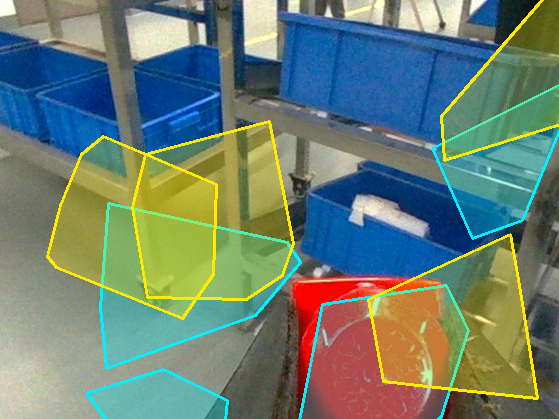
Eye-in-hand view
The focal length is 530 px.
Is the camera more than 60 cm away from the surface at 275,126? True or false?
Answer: True.
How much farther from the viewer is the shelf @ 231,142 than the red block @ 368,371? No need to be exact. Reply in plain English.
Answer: 110 cm, approximately.
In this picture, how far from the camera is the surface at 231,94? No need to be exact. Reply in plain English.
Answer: It's 112 cm away.
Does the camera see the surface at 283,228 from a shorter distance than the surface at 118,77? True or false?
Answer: False.
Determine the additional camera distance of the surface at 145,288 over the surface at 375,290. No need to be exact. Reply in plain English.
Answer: Roughly 145 cm farther from the camera.
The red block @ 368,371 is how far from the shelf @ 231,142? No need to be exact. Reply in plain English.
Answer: About 112 cm, straight-line.
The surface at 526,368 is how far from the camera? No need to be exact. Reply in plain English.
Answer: 135 cm.
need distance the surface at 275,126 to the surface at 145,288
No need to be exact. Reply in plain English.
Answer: Approximately 72 cm.
